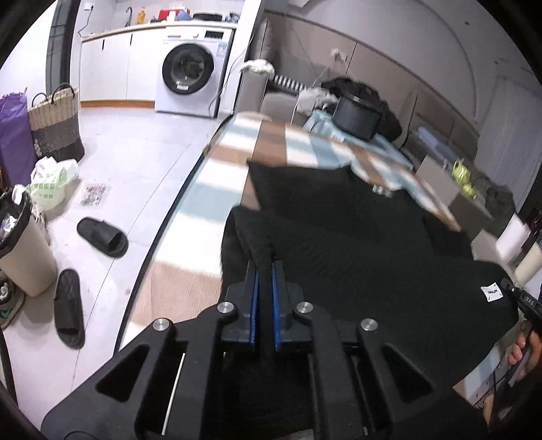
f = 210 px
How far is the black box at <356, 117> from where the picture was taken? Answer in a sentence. From where the picture was taken, the black box at <356, 117> is about 1041 mm away.
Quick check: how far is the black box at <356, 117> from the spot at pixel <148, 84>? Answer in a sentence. The real-world distance between the black box at <356, 117> and the spot at pixel <148, 84> is approximately 2042 mm.
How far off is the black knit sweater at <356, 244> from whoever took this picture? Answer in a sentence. From the lens, the black knit sweater at <356, 244> is about 223 mm away.
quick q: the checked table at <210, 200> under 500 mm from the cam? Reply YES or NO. YES
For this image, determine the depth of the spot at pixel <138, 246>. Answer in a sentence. The estimated depth of the spot at pixel <138, 246> from the camera is 709 mm.
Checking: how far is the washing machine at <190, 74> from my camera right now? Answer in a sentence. Seen from the camera, the washing machine at <190, 74> lies at a depth of 1570 mm.
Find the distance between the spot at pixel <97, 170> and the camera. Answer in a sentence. The range from the camera to the spot at pixel <97, 170> is 953 mm.
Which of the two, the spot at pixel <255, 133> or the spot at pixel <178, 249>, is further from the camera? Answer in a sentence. Of the two, the spot at pixel <255, 133> and the spot at pixel <178, 249>, the farther is the spot at pixel <255, 133>.
